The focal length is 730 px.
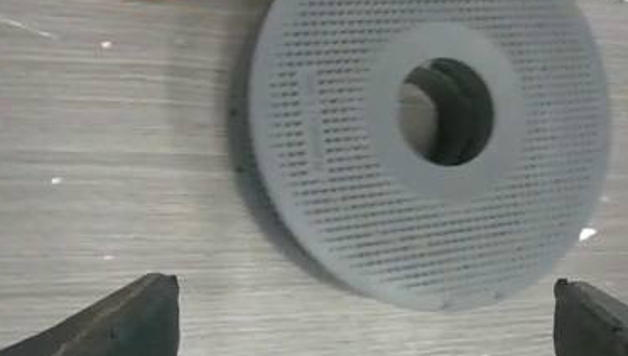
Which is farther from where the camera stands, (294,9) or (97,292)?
(97,292)

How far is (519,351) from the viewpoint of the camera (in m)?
0.440

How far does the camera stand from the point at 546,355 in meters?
0.445

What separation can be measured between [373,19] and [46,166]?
0.578ft

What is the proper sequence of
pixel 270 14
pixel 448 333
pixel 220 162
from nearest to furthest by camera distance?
pixel 270 14, pixel 220 162, pixel 448 333

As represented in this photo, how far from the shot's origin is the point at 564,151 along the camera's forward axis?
378mm

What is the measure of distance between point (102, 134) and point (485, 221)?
0.199 metres

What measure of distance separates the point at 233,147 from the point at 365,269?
10.4cm

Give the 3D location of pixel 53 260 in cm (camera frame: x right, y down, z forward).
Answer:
(-12.8, 4.1, 37.0)

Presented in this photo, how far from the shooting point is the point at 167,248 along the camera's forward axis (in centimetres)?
38.6

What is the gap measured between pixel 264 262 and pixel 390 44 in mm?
135

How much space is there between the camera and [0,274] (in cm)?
36.4

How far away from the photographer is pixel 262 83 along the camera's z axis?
0.336m

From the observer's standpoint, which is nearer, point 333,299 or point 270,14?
point 270,14

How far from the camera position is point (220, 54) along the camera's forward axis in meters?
0.399

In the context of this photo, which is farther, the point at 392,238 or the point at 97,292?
the point at 97,292

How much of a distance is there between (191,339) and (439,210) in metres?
0.147

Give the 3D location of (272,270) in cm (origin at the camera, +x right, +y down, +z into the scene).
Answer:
(-2.2, 5.1, 40.0)

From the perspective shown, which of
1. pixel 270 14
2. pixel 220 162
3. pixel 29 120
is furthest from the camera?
pixel 220 162

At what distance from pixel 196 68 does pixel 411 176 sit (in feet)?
0.424

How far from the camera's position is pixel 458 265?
358mm

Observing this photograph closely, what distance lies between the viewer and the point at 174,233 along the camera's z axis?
387mm

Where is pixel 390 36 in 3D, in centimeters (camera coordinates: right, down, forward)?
(3.8, -6.8, 35.5)
